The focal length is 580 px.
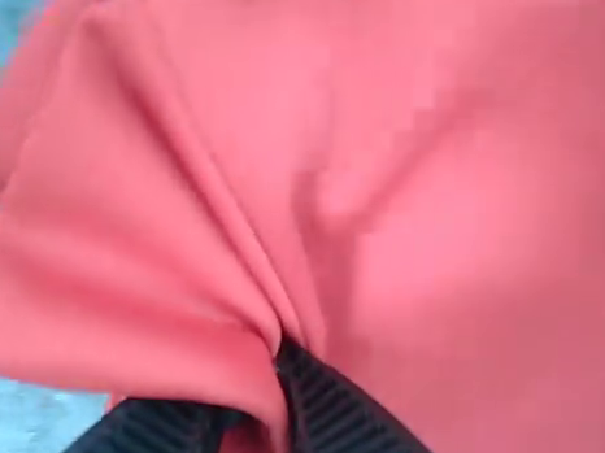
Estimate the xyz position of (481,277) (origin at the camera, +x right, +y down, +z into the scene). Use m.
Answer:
(0.043, 0.012, 0.140)

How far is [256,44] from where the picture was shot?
0.12 m

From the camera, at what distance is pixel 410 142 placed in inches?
5.02

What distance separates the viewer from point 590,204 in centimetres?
13.6

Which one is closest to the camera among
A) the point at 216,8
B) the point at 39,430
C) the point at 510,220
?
the point at 216,8

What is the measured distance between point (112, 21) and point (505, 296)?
0.11m

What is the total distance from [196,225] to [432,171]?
0.174 feet

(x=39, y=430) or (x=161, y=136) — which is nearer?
(x=161, y=136)

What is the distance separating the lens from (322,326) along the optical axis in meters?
0.14

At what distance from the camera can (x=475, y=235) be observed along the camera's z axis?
0.14m

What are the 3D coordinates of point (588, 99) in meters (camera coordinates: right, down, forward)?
(0.061, -0.027, 0.127)

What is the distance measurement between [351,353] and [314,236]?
0.109ft

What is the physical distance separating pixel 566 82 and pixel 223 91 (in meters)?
0.07

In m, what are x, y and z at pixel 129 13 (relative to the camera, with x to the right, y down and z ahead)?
(-0.032, -0.040, 0.112)

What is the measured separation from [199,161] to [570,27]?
80mm

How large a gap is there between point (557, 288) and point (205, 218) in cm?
8.7

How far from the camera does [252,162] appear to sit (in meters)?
0.12

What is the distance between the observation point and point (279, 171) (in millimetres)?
127

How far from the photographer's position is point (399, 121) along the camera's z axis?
4.94 inches

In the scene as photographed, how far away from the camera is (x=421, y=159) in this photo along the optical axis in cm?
12.9

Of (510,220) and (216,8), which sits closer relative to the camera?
(216,8)

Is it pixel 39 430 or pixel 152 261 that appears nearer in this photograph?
pixel 152 261

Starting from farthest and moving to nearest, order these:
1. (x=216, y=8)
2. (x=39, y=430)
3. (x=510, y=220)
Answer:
(x=39, y=430)
(x=510, y=220)
(x=216, y=8)
